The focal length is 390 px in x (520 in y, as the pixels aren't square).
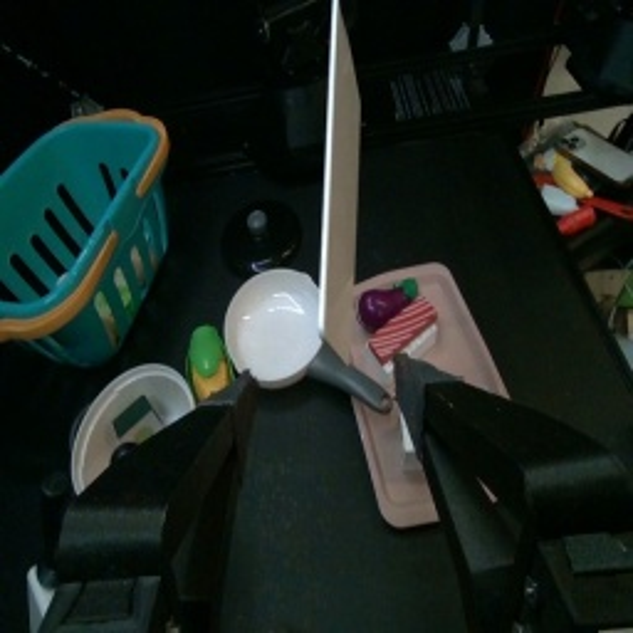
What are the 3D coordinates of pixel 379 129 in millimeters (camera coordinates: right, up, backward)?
(119, 244, -656)

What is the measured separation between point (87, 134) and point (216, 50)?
1.046ft

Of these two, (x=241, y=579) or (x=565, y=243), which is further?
(x=565, y=243)

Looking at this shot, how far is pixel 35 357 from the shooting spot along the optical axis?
1.643 feet

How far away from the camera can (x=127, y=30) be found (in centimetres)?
70.5

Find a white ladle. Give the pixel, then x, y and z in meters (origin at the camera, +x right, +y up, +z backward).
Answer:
[273, 325], at (-0.045, -0.005, -0.471)

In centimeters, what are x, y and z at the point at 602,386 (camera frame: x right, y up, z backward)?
(30.9, -5.3, -40.2)

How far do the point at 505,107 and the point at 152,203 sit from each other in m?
0.60

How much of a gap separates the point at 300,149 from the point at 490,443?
59.6 centimetres

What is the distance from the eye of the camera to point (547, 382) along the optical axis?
411mm

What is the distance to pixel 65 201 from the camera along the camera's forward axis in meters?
0.54

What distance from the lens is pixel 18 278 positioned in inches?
18.84

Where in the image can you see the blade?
(342,176)

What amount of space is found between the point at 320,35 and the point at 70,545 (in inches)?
24.07

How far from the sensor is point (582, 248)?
2.604 feet

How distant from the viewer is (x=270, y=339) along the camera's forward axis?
0.46 meters

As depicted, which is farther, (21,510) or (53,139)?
(53,139)

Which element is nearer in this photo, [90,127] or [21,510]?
[21,510]

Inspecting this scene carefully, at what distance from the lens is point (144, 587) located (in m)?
0.07
